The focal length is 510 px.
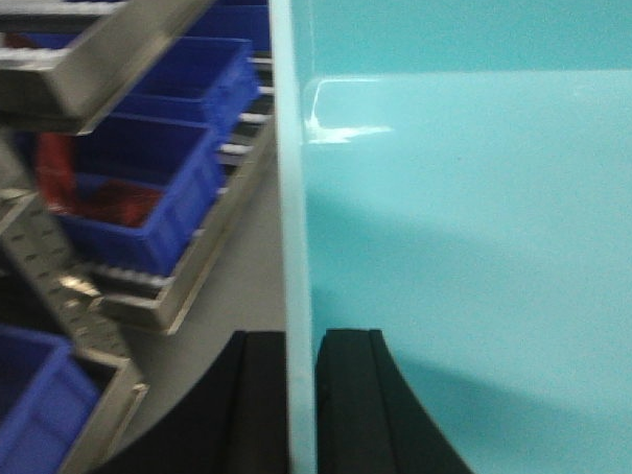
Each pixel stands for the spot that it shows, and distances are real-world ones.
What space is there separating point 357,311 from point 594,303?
3.43 inches

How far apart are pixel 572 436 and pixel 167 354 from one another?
112.1 cm

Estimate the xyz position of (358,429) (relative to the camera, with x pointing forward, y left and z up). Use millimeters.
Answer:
(81, -6, -29)

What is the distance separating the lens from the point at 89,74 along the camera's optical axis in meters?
0.655

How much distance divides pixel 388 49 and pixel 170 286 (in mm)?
977

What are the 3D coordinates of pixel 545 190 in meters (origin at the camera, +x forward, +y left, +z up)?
(0.205, -0.089, 0.018)

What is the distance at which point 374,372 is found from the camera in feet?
0.313

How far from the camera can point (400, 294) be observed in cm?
20.3

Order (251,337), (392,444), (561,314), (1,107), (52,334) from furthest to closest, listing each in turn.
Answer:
(52,334), (1,107), (561,314), (251,337), (392,444)

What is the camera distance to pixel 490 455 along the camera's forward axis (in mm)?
186

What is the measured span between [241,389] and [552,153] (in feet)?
0.546

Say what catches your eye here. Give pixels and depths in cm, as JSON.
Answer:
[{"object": "pale cyan-blue bin", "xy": [476, 196], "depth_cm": 20.7}]

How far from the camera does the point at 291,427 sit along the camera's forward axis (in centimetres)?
8.3

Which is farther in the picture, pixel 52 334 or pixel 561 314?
pixel 52 334

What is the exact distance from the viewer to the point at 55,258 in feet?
2.846

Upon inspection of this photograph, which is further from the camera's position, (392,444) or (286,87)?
(286,87)

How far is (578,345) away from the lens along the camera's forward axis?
0.638 ft

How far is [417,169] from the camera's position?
0.210 m
